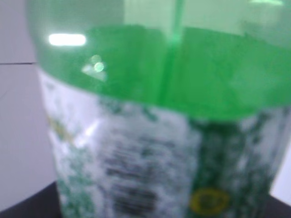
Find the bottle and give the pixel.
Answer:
(150, 132)

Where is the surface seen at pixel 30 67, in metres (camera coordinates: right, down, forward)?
(-0.206, -0.063, 0.397)

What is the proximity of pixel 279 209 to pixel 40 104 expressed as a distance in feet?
1.413

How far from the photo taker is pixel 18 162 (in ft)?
1.487

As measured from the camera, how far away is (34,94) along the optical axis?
0.415 meters

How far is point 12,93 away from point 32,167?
0.515 feet

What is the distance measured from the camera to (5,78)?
0.397 m

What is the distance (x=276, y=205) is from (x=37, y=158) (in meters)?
0.476

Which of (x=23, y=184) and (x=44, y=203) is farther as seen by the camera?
(x=23, y=184)

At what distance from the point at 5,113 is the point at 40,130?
0.067 meters

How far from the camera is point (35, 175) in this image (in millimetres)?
467

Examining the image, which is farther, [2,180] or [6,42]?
[2,180]

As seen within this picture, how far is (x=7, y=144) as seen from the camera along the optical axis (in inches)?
17.22

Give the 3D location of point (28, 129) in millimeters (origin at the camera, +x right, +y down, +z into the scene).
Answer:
(-230, 52, 435)

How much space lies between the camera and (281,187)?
0.180 metres

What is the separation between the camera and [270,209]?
2.58 inches

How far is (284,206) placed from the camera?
0.068 meters
